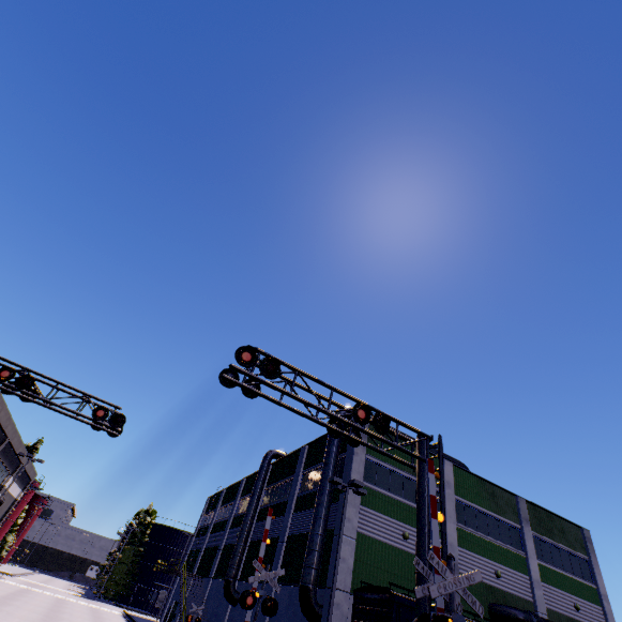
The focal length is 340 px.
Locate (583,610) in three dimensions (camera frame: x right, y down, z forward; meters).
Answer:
(20.39, 22.67, 25.02)

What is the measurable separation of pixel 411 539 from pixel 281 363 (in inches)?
720

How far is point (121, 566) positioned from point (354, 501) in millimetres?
58566

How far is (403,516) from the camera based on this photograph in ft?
72.3

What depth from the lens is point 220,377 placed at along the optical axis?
11.0 metres

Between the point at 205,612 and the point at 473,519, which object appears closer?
the point at 473,519

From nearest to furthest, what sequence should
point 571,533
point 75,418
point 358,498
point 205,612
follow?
point 75,418, point 358,498, point 571,533, point 205,612

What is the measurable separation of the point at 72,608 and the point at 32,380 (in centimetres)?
3373

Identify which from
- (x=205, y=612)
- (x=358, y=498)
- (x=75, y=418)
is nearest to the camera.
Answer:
(x=75, y=418)

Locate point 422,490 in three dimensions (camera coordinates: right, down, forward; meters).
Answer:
(3.70, 6.11, 11.25)

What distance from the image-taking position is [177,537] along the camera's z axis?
2463 inches

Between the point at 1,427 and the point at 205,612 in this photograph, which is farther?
the point at 205,612

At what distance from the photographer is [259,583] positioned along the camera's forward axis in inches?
994

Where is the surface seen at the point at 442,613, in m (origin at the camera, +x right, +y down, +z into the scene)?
(3.15, 7.33, 7.99)

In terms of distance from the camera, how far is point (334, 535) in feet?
65.4

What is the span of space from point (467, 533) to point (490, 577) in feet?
9.21

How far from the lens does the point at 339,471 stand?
23572mm

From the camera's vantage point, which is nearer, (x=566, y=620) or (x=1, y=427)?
(x=566, y=620)

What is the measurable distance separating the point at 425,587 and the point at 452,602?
824mm

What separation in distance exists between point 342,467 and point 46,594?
136 feet

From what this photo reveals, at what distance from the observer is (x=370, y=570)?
63.0ft

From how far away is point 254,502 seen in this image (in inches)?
1235

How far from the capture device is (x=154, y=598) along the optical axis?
56.2 meters
